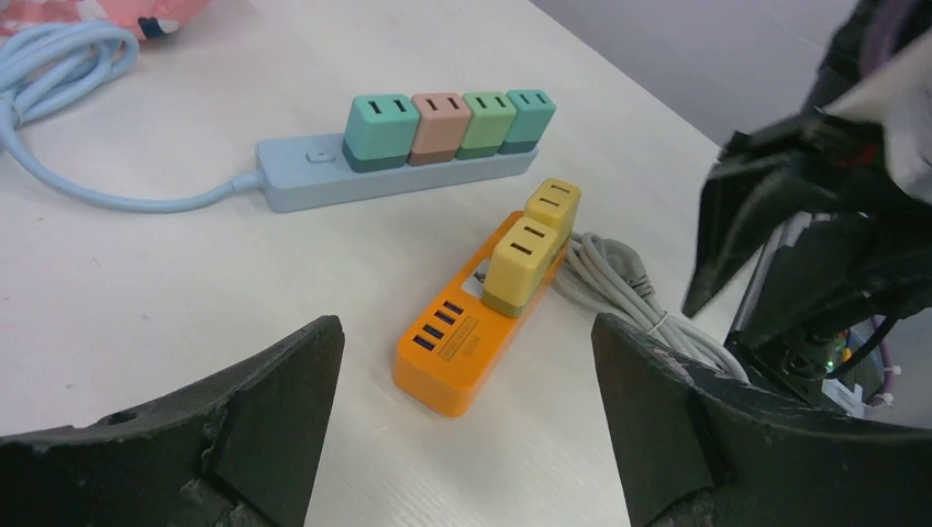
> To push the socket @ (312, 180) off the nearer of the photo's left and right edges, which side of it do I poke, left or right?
Right
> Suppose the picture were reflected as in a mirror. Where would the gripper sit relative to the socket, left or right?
Left
